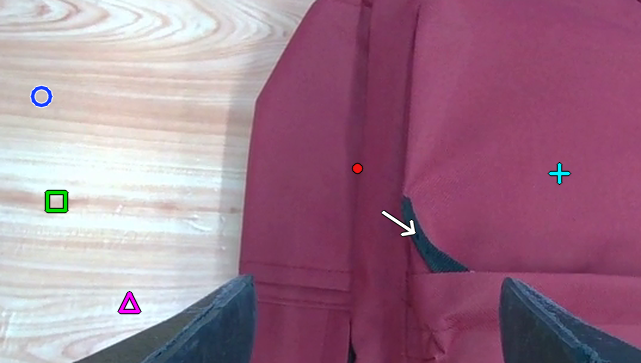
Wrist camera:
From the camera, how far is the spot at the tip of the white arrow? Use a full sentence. Along the camera's viewing axis, the spot at the tip of the white arrow is 0.220 meters out.
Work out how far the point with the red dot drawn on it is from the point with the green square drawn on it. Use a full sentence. The 3D distance between the point with the red dot drawn on it and the point with the green square drawn on it comes to 0.177 meters.
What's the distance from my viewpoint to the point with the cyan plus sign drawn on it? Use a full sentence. The point with the cyan plus sign drawn on it has a depth from the camera of 0.255 meters.
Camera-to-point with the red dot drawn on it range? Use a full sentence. The distance between the lens and the point with the red dot drawn on it is 0.283 meters.
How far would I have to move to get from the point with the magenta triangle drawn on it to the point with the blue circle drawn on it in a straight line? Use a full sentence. The point with the magenta triangle drawn on it and the point with the blue circle drawn on it are 0.136 meters apart.
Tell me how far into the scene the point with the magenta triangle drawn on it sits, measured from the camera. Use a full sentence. The range from the camera to the point with the magenta triangle drawn on it is 0.306 meters.
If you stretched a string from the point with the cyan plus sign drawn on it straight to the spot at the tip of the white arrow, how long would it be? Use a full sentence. The straight-line distance between the point with the cyan plus sign drawn on it and the spot at the tip of the white arrow is 0.093 meters.
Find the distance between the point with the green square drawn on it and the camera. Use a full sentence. The camera is separated from the point with the green square drawn on it by 0.317 meters.
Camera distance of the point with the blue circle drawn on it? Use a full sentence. From the viewpoint of this photo, the point with the blue circle drawn on it is 0.334 meters away.
